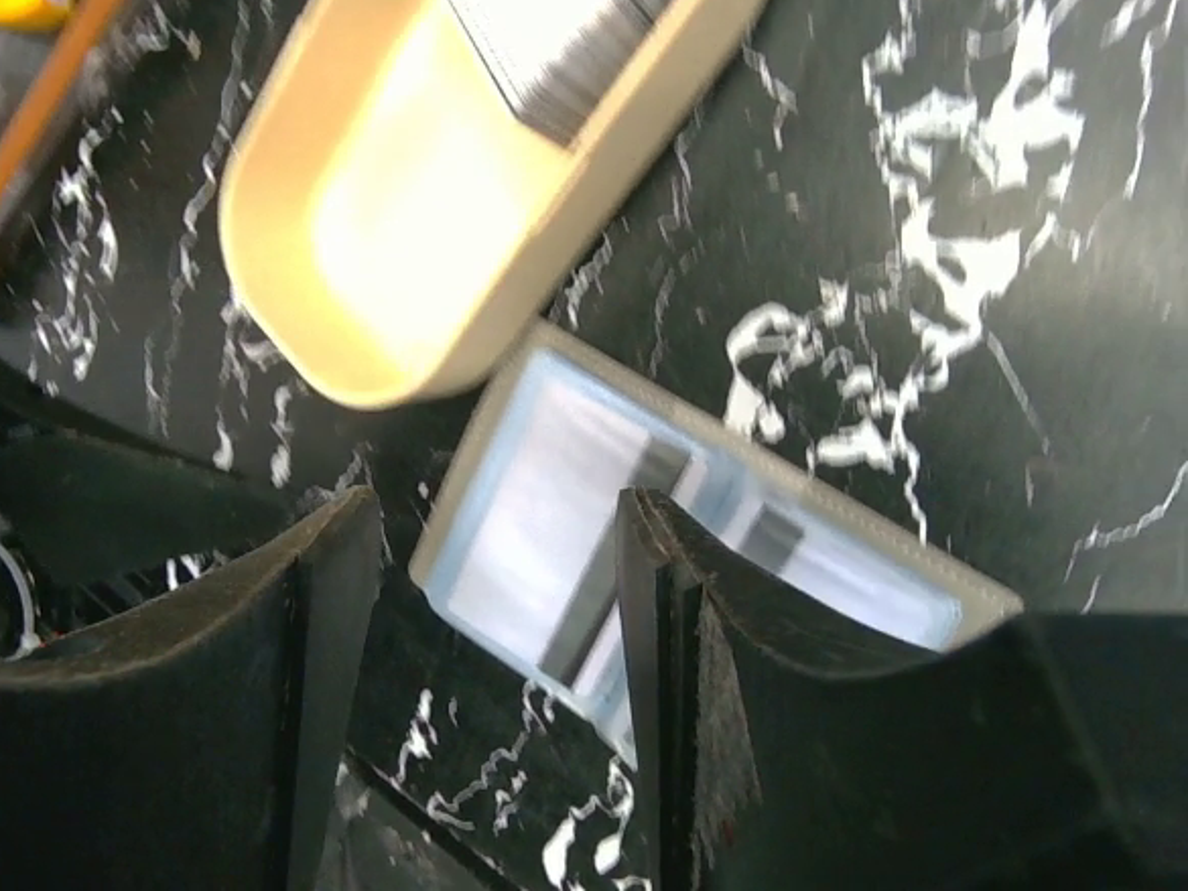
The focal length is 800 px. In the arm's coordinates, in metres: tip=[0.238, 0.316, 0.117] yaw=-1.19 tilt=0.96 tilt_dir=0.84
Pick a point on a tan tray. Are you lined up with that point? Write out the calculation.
Tan tray: pixel (405, 222)
Where the gripper would land if it went straight down: (662, 459)
Gap right in the picture ≈ -0.095 m
Gap up in the picture ≈ 0.074 m
Picture right, in the arm's axes = (cos(yaw), sin(yaw)) = (cos(-1.19), sin(-1.19)) = (0.372, -0.928)
Picture up, in the arm's axes = (-sin(yaw), cos(yaw)) = (0.928, 0.372)
Move = gap right × picture right + gap up × picture up = -0.095 × (0.372, -0.928) + 0.074 × (0.928, 0.372) = (0.033, 0.116) m
New position = tip + move = (0.238, 0.316) + (0.033, 0.116) = (0.271, 0.432) m
Length of the move = √(0.033² + 0.116²) = 0.121 m
Lined up (within 0.02 m)? 0.121 ≥ 0.02, so no
